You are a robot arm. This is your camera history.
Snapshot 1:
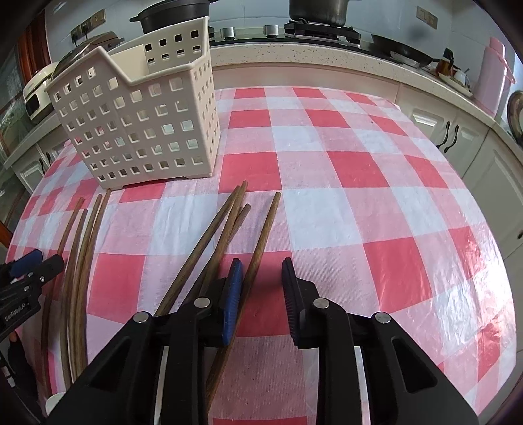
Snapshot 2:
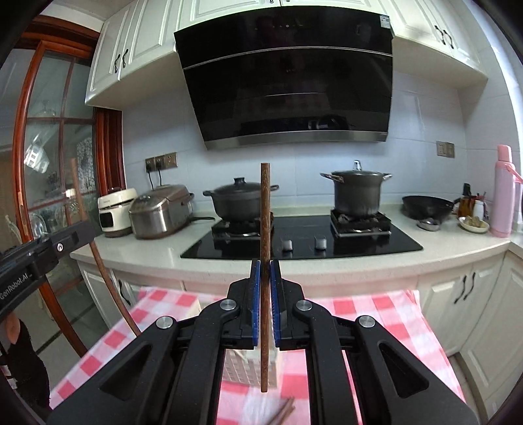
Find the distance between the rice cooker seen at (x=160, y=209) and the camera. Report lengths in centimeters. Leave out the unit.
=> 78.6
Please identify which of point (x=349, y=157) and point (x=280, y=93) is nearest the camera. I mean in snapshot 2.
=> point (x=280, y=93)
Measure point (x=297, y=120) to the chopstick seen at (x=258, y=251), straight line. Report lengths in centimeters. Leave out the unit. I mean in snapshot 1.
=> 19.6
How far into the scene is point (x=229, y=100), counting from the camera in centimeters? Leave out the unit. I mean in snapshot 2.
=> 75.8
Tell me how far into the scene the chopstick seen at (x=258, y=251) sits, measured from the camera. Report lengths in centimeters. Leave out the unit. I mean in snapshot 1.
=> 13.8
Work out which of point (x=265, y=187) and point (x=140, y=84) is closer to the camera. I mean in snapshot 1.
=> point (x=140, y=84)
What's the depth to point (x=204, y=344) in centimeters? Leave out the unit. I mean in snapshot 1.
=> 6.1
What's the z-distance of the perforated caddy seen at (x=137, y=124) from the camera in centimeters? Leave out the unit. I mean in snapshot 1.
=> 12.6
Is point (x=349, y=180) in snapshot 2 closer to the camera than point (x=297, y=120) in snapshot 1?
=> No
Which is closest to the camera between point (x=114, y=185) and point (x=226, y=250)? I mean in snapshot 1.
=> point (x=226, y=250)
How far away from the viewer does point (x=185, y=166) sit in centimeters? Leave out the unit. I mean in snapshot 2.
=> 108.3
